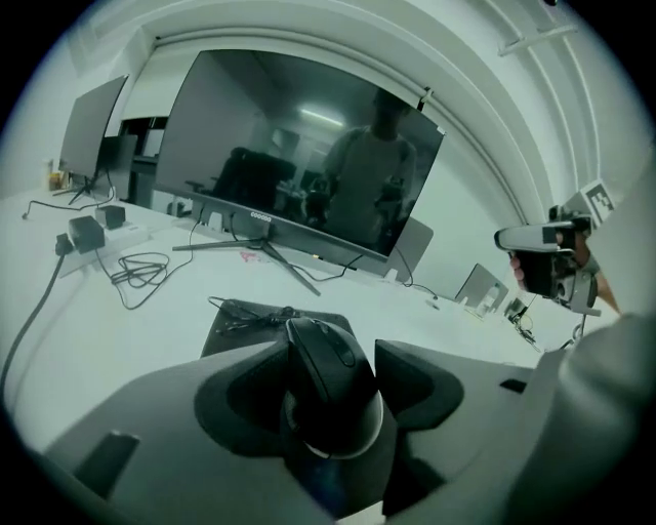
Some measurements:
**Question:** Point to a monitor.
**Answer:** (298, 155)

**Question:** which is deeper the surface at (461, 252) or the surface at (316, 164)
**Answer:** surface at (461, 252)

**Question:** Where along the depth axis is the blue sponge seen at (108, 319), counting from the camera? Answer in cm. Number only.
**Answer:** Blue sponge not visible.

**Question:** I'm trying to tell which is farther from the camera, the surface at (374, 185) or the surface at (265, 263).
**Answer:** surface at (265, 263)

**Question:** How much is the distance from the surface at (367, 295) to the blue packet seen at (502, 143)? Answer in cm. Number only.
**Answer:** No blue packet in this image.

